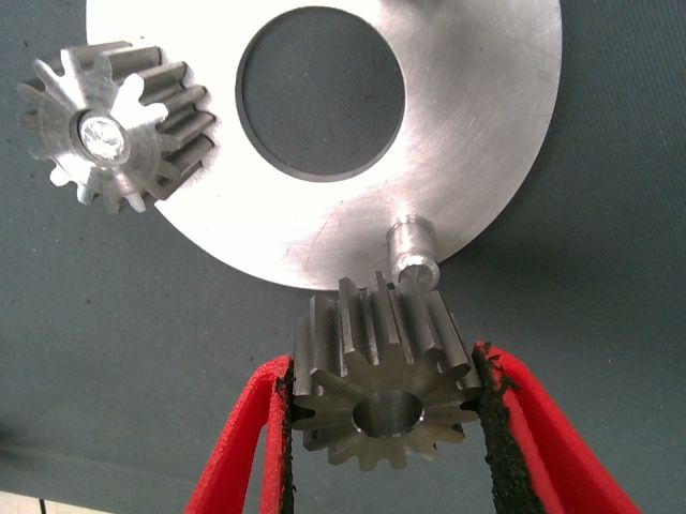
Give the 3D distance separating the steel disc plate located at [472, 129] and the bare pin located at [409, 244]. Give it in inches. 1.6
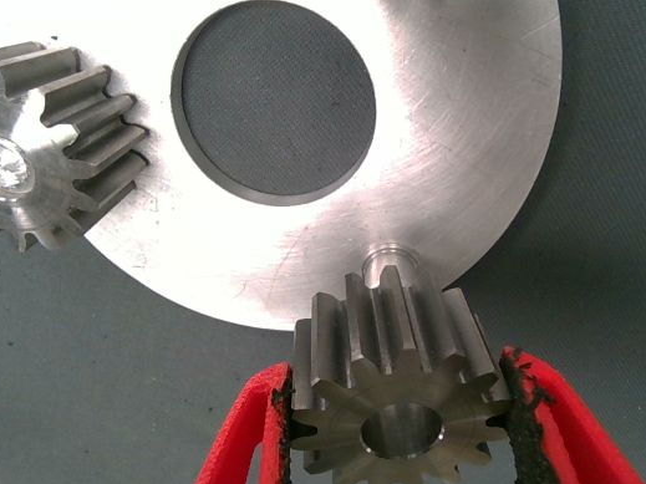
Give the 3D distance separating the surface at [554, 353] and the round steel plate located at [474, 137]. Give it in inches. 3.3
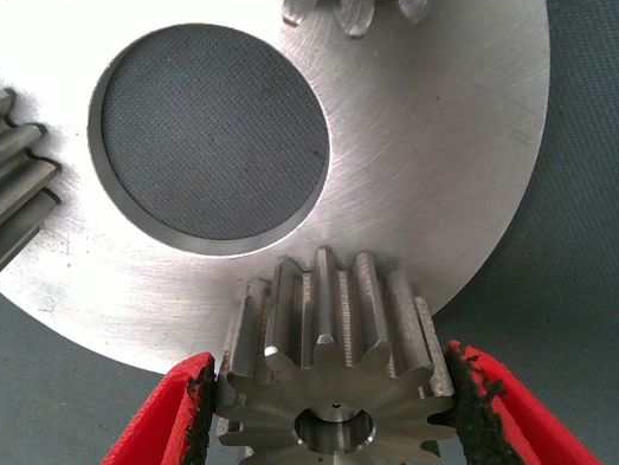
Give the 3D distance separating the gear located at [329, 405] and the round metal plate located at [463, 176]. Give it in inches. 2.2
